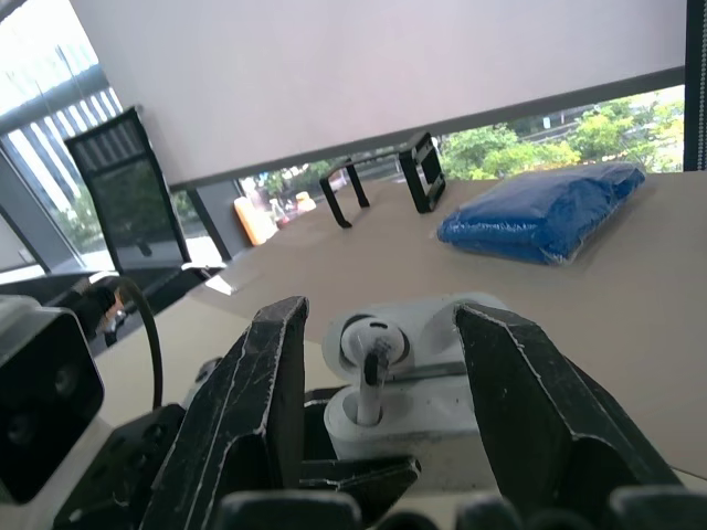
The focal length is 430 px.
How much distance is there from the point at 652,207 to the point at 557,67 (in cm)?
38.3

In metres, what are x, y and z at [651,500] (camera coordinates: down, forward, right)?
(0.027, 0.049, 0.034)

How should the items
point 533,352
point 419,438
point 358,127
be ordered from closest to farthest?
point 533,352, point 419,438, point 358,127

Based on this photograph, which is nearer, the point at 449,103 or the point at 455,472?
the point at 455,472

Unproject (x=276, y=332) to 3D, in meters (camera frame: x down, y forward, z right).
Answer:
(0.012, 0.075, -0.014)

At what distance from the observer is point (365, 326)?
0.338ft

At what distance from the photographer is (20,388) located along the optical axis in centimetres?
11.3

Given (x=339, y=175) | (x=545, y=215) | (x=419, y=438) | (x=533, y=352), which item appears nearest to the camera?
(x=533, y=352)

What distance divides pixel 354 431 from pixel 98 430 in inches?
3.75

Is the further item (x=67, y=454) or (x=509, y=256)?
(x=509, y=256)

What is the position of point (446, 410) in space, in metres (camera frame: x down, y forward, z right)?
(0.035, 0.105, 0.022)

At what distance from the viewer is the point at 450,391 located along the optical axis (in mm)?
109

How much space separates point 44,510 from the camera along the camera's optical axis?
0.121 metres

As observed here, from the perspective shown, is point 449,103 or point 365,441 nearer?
point 365,441

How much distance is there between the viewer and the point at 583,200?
1.344ft

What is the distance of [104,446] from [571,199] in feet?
1.362

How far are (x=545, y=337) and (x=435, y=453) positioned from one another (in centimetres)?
4.6

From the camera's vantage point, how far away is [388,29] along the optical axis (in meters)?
0.829

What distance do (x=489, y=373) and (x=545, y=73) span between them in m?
0.786

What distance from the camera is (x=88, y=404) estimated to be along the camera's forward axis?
13.7 cm

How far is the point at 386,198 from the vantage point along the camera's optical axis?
0.717 m

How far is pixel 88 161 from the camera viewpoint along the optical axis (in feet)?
3.779

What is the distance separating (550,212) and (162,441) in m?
0.373
